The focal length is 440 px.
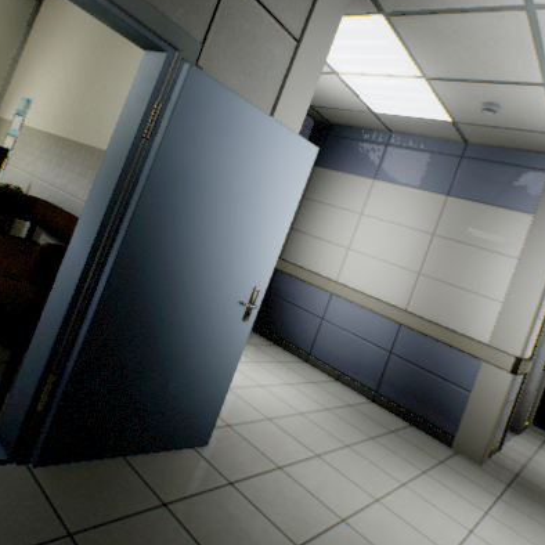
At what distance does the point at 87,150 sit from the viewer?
398 centimetres

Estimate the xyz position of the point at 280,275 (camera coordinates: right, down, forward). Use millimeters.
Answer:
(104, 12, 6560)

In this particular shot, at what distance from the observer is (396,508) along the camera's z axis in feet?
10.6

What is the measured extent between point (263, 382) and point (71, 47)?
4193 millimetres

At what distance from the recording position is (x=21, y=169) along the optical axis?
187 inches

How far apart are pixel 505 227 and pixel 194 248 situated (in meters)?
3.93

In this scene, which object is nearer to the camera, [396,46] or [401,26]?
[401,26]

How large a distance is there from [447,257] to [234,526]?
3.87 meters

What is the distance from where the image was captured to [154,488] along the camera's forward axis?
2410 mm

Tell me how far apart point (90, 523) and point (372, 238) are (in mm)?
4560

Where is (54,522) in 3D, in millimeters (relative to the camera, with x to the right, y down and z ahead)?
(-902, 1010, 1957)

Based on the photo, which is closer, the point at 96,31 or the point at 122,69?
the point at 122,69

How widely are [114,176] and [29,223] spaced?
2.88 m

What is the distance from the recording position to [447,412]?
503 cm

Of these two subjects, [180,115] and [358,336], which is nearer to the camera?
[180,115]

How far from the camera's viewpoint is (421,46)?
3426 mm

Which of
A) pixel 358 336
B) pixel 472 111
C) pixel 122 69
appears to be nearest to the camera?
pixel 122 69

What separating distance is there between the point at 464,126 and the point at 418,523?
149 inches

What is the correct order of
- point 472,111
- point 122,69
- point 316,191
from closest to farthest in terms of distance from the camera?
point 122,69 < point 472,111 < point 316,191

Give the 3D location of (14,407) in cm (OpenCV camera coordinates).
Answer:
(-124, 63, 220)

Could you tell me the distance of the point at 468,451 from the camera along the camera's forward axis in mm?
4856

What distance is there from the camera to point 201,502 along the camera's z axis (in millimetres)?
2460

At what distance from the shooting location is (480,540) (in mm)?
3286
